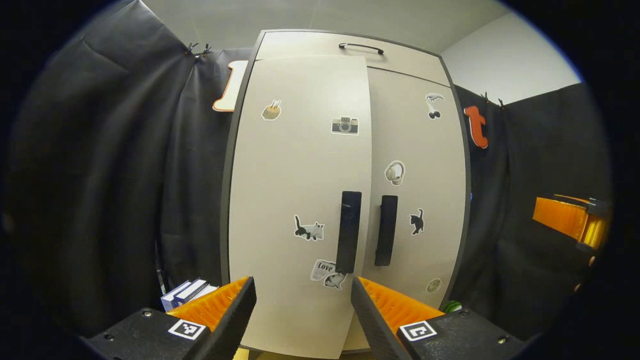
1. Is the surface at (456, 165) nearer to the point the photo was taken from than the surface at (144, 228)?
Yes.
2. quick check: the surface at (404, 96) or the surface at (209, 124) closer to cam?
The surface at (404, 96).
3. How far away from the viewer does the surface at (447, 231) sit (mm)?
352 mm.
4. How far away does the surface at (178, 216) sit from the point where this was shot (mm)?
631 mm.
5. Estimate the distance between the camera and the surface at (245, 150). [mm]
331 mm.
